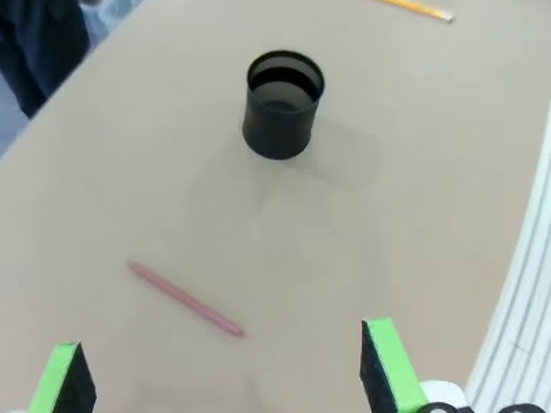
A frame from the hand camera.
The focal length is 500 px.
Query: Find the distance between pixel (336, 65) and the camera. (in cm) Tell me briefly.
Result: It's roughly 65.4 cm from the lens.
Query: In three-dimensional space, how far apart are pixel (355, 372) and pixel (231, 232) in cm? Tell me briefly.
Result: They're about 20.1 cm apart.
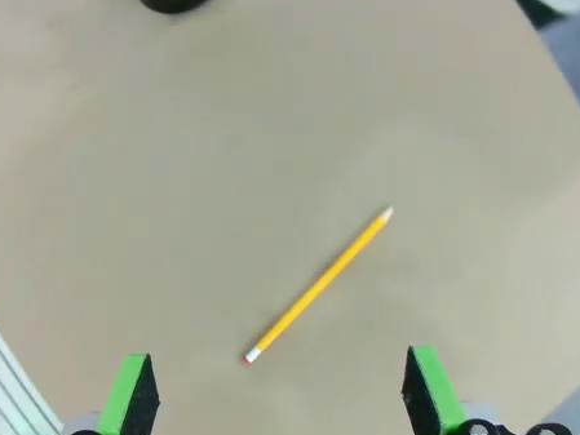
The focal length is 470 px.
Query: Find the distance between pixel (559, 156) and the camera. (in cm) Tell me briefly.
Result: It's roughly 40.8 cm from the lens.
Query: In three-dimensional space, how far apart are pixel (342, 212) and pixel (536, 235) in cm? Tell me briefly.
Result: They're about 19.3 cm apart.
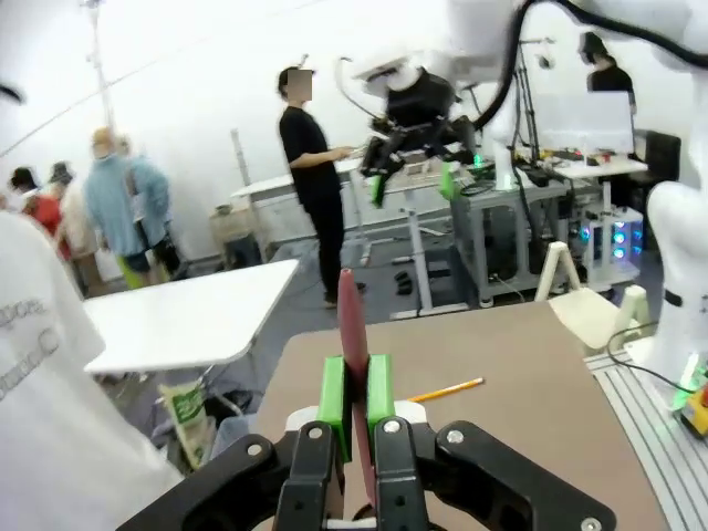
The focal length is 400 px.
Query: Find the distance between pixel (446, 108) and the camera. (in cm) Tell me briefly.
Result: It's roughly 47.2 cm from the lens.
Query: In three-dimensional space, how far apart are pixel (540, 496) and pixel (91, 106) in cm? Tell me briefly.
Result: They're about 541.5 cm apart.
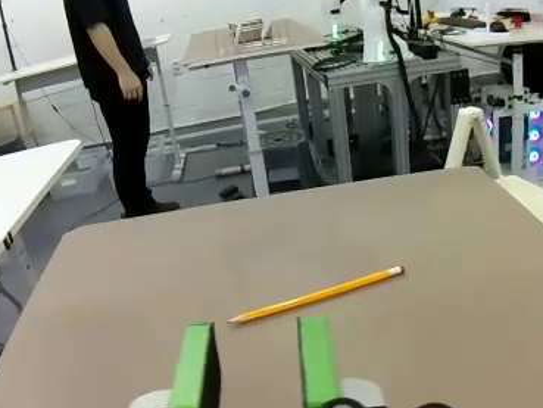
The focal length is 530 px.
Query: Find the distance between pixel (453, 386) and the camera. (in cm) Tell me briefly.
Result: It's roughly 37.8 cm from the lens.
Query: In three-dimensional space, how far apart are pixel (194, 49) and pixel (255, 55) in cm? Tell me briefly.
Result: They're about 48.4 cm apart.
